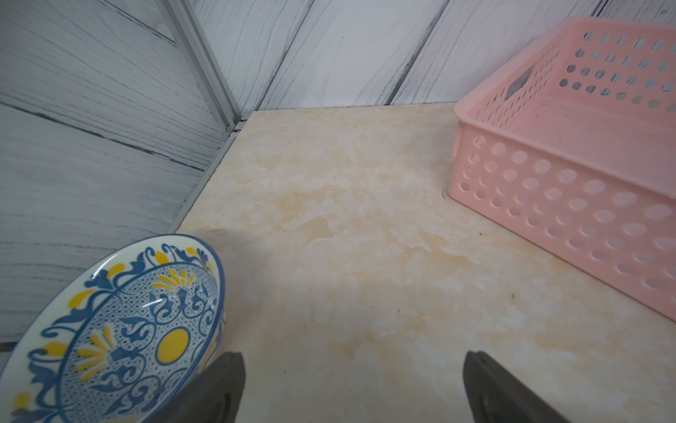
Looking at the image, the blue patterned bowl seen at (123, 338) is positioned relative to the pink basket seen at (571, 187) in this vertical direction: down.
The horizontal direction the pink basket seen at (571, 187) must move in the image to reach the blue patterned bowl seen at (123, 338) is left.
